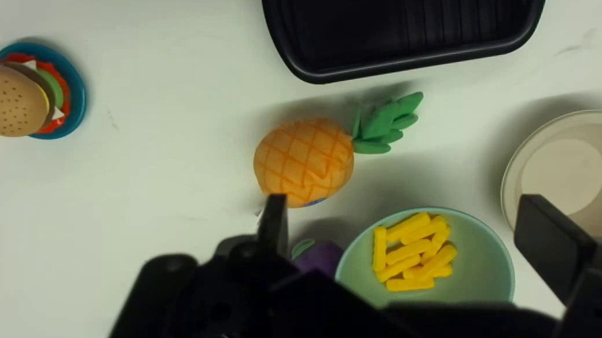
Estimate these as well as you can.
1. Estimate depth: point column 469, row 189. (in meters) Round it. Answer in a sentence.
The depth is 0.46 meters.
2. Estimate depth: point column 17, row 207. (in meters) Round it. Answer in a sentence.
The depth is 0.49 meters.
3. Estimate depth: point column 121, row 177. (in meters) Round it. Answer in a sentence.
The depth is 0.47 meters.
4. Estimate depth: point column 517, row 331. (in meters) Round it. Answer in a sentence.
The depth is 0.09 meters.
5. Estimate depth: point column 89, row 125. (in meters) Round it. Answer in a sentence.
The depth is 0.46 meters.
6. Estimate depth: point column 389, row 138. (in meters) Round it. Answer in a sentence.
The depth is 0.41 meters.
